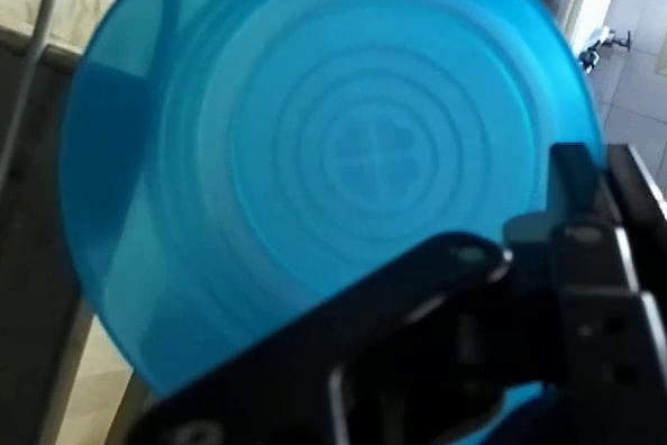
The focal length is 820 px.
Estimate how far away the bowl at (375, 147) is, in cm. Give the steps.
Real size: about 11.3 cm
Opposite edges: (63, 217), (537, 0)
Size in pixels = sqrt((537 - 63)^2 + (217 - 0)^2) = 521 px
Depth = focal length * real size / size in pixels = 820 * 11.3 / 521 = 17.8 cm
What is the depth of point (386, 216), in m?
0.188
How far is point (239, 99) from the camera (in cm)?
18.1
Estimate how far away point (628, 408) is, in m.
0.081
